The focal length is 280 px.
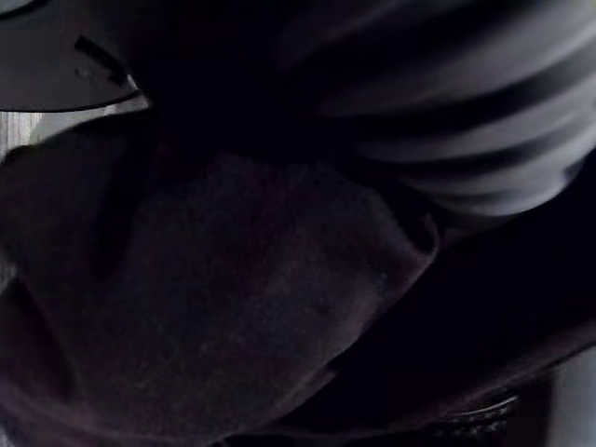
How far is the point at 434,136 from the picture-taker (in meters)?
0.052

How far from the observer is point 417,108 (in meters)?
0.061

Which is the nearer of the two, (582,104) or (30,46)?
(582,104)

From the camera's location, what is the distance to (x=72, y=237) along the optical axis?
0.221 ft

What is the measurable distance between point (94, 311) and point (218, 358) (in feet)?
0.111

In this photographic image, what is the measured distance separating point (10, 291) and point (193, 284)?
0.038 meters

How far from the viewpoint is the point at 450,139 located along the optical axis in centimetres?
4.8

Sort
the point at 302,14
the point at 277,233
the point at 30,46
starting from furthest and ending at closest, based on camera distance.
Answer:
the point at 30,46
the point at 277,233
the point at 302,14

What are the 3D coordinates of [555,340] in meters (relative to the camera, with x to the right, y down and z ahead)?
(0.060, 0.026, 0.067)

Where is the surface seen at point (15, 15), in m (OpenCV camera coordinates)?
(-0.147, -0.111, 0.136)

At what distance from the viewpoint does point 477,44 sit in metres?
0.064

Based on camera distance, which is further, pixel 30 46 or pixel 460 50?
pixel 30 46

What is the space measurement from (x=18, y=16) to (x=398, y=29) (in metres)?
0.199

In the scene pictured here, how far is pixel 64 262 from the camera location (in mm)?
72

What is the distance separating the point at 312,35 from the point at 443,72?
45 millimetres

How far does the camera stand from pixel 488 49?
0.065 m

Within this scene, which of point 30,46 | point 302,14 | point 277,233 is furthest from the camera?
point 30,46

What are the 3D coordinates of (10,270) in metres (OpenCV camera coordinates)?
(-0.072, 0.009, 0.068)

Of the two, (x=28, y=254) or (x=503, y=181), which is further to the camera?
(x=28, y=254)

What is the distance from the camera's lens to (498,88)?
0.067m

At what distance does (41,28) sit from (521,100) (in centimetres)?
23.0

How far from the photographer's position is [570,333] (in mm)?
64
